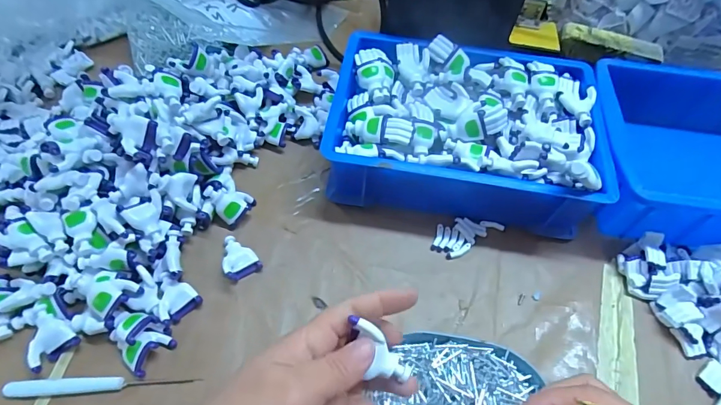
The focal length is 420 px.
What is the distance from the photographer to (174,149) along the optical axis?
0.369 meters

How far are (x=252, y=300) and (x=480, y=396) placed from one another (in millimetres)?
192

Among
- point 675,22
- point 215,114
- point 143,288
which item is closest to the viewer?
point 143,288

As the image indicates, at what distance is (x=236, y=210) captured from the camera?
1.250ft

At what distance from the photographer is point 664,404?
33.1 centimetres

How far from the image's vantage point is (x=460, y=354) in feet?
1.017

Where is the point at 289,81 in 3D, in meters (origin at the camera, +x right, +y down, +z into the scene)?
(-0.083, -0.141, 0.487)

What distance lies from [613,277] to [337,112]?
0.956 feet

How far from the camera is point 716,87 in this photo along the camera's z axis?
45.9 centimetres

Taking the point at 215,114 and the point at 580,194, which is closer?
the point at 580,194

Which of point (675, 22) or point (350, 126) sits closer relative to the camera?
point (350, 126)

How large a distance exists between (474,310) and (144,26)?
1.583 feet

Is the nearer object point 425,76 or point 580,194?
point 580,194

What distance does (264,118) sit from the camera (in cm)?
43.5

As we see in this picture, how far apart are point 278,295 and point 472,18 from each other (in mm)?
345

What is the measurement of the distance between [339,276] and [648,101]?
1.343ft

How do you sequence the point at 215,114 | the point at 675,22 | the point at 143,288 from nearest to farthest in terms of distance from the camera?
the point at 143,288
the point at 215,114
the point at 675,22

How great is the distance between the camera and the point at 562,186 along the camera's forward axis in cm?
34.7

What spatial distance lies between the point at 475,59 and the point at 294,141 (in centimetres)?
21.1

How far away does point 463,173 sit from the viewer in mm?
345

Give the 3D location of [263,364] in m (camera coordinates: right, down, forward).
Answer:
(-0.047, 0.079, 0.203)

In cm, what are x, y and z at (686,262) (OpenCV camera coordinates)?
(28.3, 5.2, 36.3)

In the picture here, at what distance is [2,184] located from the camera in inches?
15.79
